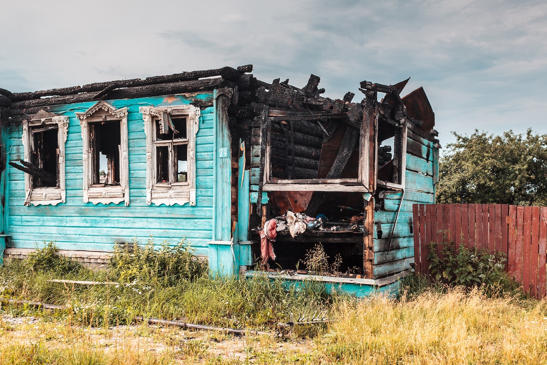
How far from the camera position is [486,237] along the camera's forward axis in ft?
30.6

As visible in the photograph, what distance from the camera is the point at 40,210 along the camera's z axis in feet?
37.5

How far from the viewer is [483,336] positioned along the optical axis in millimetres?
6220

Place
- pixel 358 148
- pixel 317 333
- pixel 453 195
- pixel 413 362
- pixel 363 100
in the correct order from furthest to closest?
pixel 453 195, pixel 358 148, pixel 363 100, pixel 317 333, pixel 413 362

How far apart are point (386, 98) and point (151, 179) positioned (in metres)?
5.19

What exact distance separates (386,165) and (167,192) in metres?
4.94

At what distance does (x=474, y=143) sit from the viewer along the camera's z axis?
105 feet

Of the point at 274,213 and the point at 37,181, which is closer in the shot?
the point at 274,213

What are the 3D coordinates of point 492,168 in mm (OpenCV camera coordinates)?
(14466, -936, 30854)

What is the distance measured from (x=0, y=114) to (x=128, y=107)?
3685 mm

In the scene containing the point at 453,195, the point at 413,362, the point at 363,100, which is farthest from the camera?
the point at 453,195

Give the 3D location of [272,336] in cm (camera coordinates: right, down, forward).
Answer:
(-1, 201, 617)

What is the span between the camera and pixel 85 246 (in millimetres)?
10829

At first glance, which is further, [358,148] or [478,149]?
[478,149]

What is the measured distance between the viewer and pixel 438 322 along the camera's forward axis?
6.56 metres

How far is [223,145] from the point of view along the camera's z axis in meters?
9.34

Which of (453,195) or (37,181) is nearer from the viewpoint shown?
(37,181)

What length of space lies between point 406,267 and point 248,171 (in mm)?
4108

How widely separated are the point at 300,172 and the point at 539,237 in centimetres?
506

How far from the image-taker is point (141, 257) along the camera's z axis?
938 centimetres

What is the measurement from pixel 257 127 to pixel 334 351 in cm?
491

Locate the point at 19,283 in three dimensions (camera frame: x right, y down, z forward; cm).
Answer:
(-517, 206, 961)

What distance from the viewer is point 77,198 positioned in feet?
36.0
